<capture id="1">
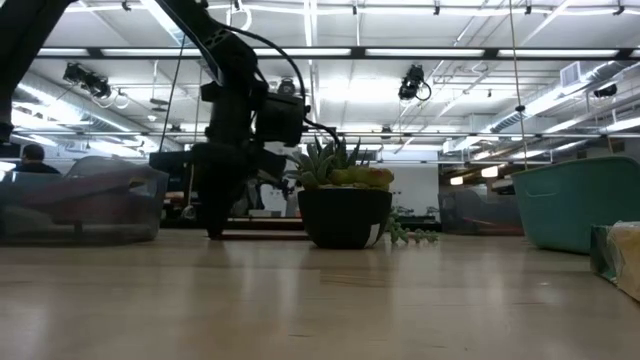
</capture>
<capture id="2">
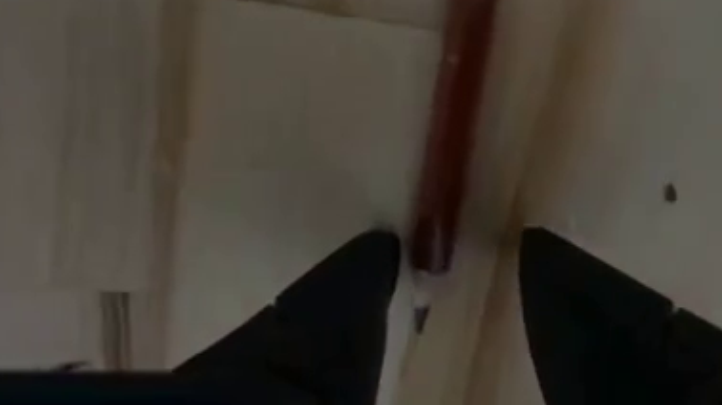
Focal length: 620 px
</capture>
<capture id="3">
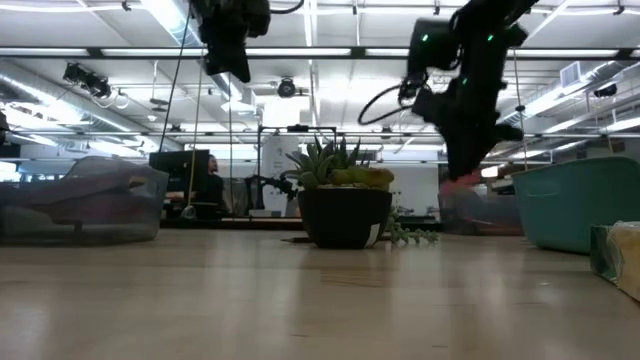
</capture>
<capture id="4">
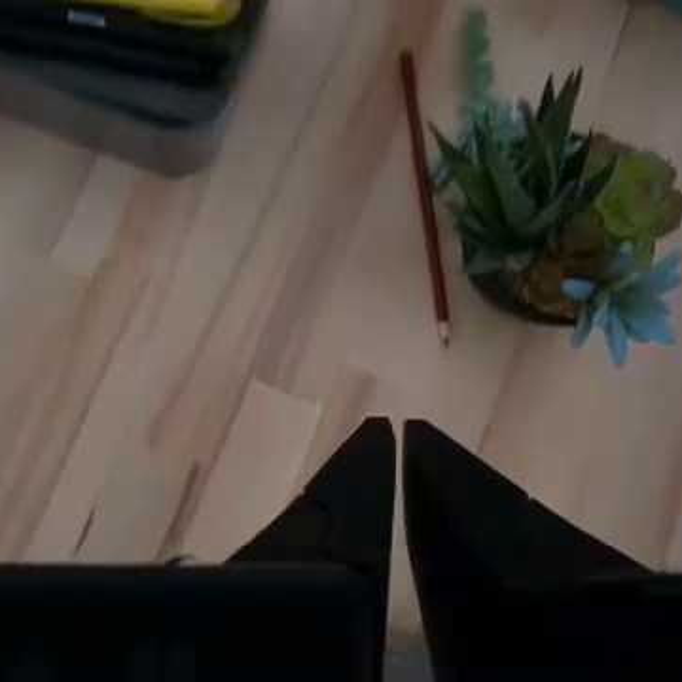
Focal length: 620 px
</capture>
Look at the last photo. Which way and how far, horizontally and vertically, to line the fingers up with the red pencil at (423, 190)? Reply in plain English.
3.1 cm to the right and 1.9 cm up in the gripper's own frame.
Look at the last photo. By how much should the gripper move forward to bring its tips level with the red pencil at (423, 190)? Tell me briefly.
26.8 cm.
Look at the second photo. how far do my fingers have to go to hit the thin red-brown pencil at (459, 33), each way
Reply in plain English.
Approximately 0.3 cm to the left, 4.3 cm up and 1.7 cm back.
